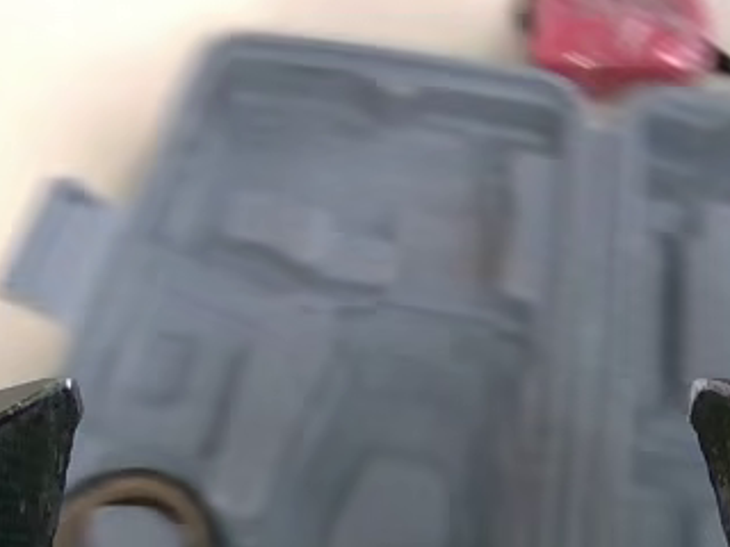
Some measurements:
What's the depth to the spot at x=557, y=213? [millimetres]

I'd say 254mm.

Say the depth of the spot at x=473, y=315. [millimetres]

Looks like 242mm.

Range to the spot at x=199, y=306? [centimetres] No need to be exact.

Roughly 24cm from the viewpoint.

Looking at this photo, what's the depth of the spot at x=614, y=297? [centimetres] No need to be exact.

Its depth is about 24cm.

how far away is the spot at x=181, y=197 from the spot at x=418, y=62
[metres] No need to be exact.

Looks like 0.08m.

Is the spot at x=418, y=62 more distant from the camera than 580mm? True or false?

false

